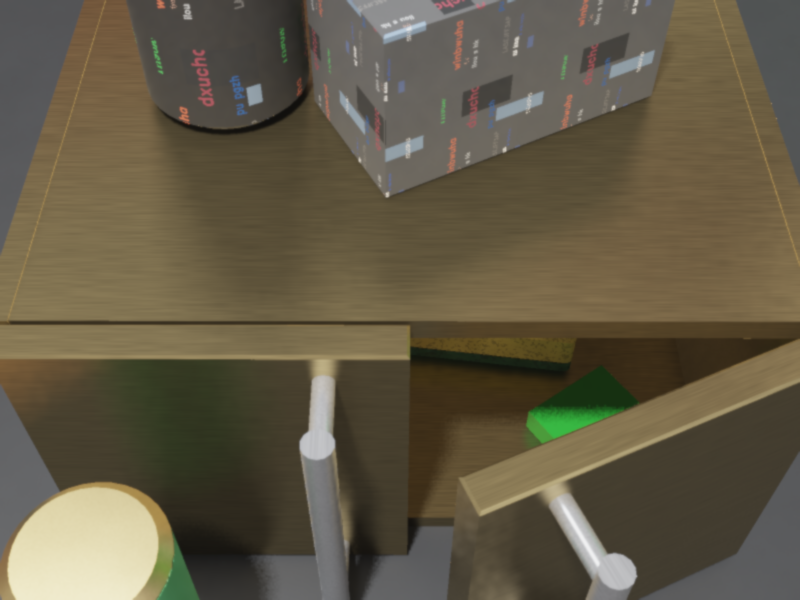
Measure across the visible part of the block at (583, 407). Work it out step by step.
Actual size ≈ 4.8 cm
Edge pixels: (537, 437), (620, 384)
Size in pixels = √((620 - 537)² + (437 - 384)²) = 98 px
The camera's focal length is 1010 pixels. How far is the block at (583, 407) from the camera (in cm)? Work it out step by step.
Depth = focal length · actual size / size in pixels = 1010 · 4.8 / 98 = 49.5 cm
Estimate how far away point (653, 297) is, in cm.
34.5
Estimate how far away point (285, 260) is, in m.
0.36
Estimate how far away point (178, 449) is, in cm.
37.6
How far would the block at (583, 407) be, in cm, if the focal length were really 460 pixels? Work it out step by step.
Depth = focal length · actual size / size in pixels = 460 · 4.8 / 98 = 22.5 cm
